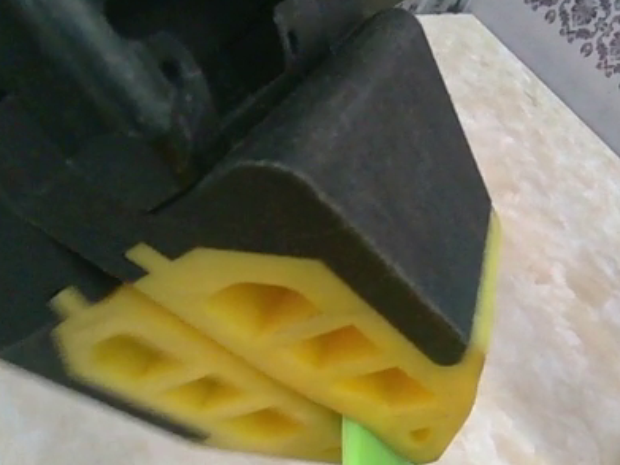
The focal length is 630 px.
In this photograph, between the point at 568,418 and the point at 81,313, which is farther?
the point at 568,418

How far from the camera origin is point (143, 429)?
29.4cm

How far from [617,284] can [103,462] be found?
1.326ft

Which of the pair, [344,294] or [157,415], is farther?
[157,415]

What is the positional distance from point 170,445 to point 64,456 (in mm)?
46

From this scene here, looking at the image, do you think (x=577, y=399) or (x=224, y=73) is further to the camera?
(x=577, y=399)

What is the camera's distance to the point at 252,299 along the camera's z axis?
0.071 m

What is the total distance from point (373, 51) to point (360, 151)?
0.075 ft

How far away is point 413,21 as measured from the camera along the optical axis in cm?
9.7

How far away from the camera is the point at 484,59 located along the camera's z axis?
26.58 inches

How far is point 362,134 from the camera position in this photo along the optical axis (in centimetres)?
6.5

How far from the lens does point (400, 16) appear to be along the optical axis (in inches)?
3.78

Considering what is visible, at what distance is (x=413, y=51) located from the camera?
0.090 meters

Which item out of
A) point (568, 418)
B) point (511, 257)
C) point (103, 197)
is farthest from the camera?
point (511, 257)

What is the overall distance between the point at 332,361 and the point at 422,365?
11mm

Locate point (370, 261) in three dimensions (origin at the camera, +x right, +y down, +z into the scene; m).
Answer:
(0.006, 0.003, 0.060)

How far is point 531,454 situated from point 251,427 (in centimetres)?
30.9

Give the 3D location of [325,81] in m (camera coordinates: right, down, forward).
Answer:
(0.002, -0.016, 0.070)

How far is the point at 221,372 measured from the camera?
80mm

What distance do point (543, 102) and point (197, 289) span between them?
0.657 meters

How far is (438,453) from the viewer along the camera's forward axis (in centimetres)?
9.3

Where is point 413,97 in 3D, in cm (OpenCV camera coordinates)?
(1.4, -1.8, 8.3)

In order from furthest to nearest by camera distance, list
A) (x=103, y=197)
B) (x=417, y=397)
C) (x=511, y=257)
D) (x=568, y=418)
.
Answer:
(x=511, y=257) > (x=568, y=418) > (x=417, y=397) > (x=103, y=197)
